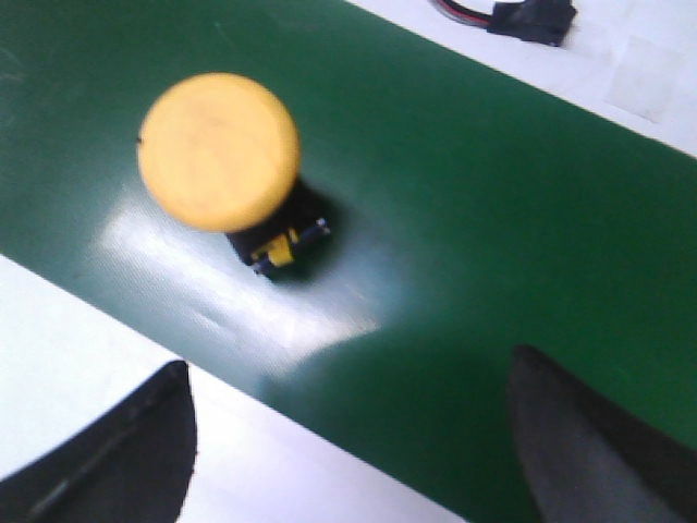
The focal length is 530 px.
Figure out the depth difference between pixel (200, 424) and the closer button at (219, 150)
Answer in centimetres. Answer: Depth difference is 14 cm.
need distance pixel (109, 350) to pixel (212, 85)
Answer in centimetres. Answer: They're about 19 cm apart.
how far apart the button at (219, 150) and pixel (508, 20)
Answer in centimetres. Answer: It's about 22 cm.
Which sits further from the lens, pixel (85, 183) or pixel (222, 404)? Answer: I think pixel (222, 404).
Determine whether pixel (109, 350) is positioned at a distance of less than 10 cm from the camera. Write 1 for yes and 0 for no. Answer: 0
Which one is closer up, pixel (508, 20) or pixel (212, 85)? Answer: It's pixel (212, 85).
What's the spatial distance between pixel (523, 102) and pixel (200, 424), in centimetres? Answer: approx 20 cm
